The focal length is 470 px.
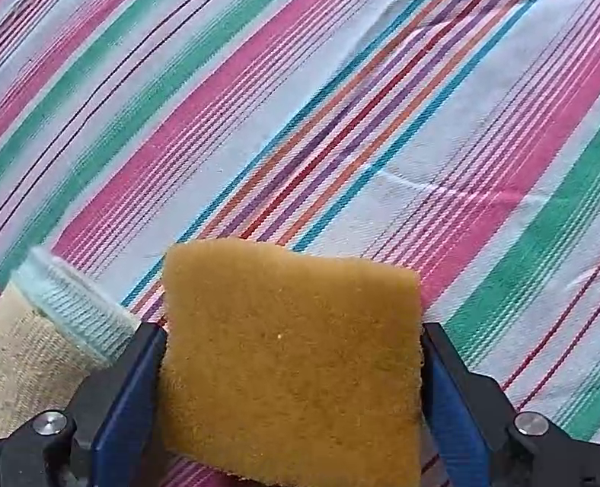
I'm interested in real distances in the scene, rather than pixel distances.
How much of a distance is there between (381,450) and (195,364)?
0.047 meters

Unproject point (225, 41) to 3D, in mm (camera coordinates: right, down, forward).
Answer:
(-28, -77, 166)

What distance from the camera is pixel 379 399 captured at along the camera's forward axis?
0.323 ft

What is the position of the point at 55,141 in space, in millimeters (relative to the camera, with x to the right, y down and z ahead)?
(-103, -42, 176)

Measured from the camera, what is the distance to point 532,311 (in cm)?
12.4

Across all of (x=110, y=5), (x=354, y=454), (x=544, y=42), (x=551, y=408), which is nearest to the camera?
(x=354, y=454)

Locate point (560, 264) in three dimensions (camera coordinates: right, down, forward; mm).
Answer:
(77, 8, 124)

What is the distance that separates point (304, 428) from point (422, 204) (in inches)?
2.96

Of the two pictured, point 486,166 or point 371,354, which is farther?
point 486,166

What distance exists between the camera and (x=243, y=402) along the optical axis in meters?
0.100

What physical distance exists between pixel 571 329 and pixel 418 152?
0.072 m

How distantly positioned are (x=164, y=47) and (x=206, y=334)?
0.409 feet

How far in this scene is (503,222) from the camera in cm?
13.1

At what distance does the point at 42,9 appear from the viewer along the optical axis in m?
0.198

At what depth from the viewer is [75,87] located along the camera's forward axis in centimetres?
17.9

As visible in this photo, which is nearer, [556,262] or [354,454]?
[354,454]

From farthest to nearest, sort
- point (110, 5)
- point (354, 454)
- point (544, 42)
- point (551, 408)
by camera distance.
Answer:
point (110, 5), point (544, 42), point (551, 408), point (354, 454)

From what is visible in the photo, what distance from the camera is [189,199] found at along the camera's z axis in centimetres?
15.6

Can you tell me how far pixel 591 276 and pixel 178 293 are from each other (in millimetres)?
117

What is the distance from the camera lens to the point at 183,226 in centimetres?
15.5

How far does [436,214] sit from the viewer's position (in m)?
0.136

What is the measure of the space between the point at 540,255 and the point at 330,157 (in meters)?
0.073
